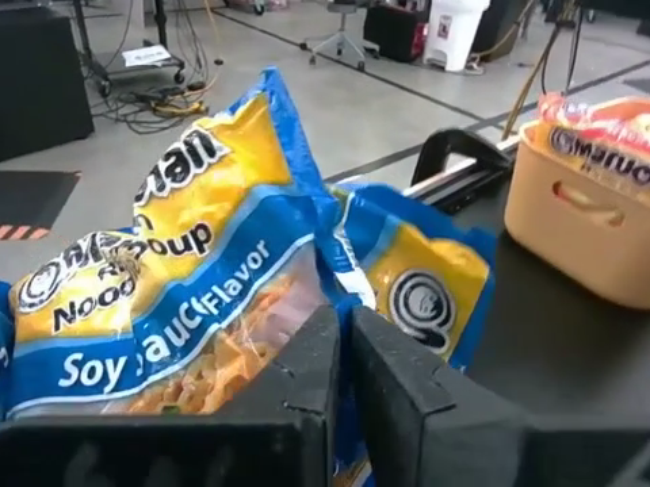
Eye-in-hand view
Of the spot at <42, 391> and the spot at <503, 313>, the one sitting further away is the spot at <503, 313>.
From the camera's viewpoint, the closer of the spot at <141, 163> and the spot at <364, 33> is the spot at <141, 163>.
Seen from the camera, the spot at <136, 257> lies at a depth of 0.126 m.
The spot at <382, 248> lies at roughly 0.134 m from the camera.
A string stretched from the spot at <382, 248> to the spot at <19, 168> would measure 2.281 m.
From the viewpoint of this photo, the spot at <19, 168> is 1.906 m away.
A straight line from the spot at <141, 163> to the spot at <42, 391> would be 2.119 m long.
